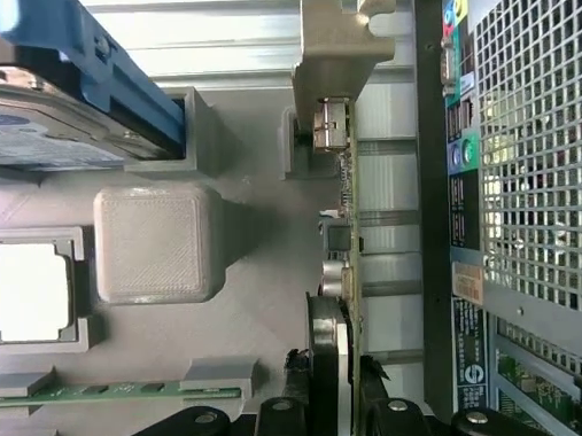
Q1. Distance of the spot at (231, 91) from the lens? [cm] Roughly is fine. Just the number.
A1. 25

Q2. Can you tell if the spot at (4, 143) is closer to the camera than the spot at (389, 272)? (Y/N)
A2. Y

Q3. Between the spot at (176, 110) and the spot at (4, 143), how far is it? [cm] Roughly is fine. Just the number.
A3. 7

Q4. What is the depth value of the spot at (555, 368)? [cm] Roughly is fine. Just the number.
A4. 14

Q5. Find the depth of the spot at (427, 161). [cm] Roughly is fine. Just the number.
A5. 24

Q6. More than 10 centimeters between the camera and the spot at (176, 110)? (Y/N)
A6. Y

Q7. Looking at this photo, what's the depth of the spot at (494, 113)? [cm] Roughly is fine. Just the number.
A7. 18

